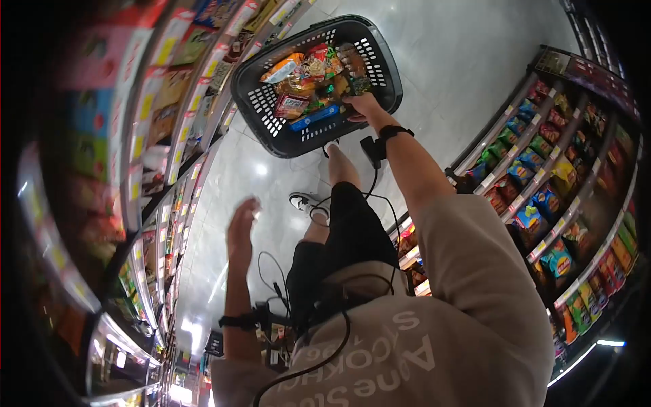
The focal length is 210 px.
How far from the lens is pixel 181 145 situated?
1.528ft

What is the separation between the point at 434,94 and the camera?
1.005m

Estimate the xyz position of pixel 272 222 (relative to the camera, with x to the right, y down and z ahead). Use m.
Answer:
(-0.426, 0.101, 1.408)

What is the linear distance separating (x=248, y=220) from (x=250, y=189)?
38.47 inches

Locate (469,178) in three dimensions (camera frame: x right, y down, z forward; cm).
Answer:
(89.7, -19.1, 116.0)

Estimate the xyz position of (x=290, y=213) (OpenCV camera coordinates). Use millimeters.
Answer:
(-286, 39, 1357)

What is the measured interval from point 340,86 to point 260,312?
646 millimetres

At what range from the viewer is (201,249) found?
1.565 meters

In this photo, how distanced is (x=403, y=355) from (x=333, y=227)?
477mm

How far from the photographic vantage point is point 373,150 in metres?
0.425

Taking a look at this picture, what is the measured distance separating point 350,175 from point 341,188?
136mm

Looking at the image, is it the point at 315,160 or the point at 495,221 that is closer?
the point at 495,221

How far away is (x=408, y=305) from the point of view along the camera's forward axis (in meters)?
0.218

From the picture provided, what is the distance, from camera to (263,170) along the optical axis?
1200 millimetres

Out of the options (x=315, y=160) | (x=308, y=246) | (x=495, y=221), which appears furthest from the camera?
(x=315, y=160)

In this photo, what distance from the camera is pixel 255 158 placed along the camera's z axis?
1153 mm

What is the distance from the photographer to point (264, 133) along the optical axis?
0.659 metres

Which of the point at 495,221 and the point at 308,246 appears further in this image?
the point at 308,246

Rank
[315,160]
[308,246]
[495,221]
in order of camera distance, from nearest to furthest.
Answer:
1. [495,221]
2. [308,246]
3. [315,160]

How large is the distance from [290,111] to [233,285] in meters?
0.679

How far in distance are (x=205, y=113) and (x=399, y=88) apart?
0.689 m

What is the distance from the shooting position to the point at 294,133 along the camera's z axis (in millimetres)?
762
